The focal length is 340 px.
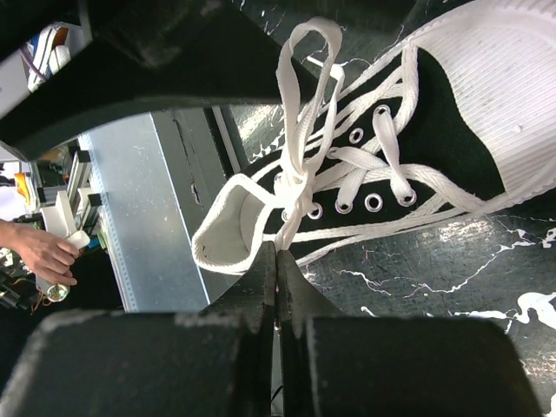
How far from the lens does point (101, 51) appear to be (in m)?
0.120

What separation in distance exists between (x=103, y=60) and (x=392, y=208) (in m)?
0.130

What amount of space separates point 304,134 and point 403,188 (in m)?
0.049

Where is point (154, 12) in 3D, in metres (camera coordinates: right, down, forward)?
(-0.048, -0.076, 0.128)

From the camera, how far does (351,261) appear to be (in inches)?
9.79

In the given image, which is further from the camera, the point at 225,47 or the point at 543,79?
the point at 225,47

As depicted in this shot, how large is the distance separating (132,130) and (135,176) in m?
0.074

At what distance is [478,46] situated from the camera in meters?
0.129

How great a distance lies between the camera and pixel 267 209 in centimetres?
18.7

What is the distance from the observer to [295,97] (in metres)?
0.141

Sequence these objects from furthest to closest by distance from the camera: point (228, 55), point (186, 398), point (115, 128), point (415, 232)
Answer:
point (115, 128)
point (415, 232)
point (228, 55)
point (186, 398)

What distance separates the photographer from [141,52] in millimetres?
124

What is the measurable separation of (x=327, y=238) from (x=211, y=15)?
4.48 inches

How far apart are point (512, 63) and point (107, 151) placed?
27.07 inches

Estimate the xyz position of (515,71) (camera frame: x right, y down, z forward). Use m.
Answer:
(0.084, -0.050, 0.120)

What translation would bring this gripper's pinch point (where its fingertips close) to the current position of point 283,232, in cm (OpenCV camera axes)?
(0.3, -1.0, 0.3)

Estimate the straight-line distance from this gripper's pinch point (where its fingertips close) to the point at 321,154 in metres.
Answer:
0.056

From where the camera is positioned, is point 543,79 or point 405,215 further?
point 405,215

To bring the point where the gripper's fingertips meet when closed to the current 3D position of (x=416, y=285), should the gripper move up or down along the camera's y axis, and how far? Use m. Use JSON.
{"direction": "down", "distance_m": 0.026}

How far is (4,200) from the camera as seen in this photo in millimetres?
2546

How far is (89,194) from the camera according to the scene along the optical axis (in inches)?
29.36

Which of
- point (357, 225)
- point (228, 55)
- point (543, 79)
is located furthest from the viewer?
point (357, 225)

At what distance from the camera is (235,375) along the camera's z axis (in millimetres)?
38

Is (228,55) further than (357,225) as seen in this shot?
No

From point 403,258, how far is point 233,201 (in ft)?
0.391

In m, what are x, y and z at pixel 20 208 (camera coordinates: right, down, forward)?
(-1.979, -0.024, 2.549)

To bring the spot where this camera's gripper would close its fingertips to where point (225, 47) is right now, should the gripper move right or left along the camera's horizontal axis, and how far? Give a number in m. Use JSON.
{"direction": "left", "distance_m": 0.021}
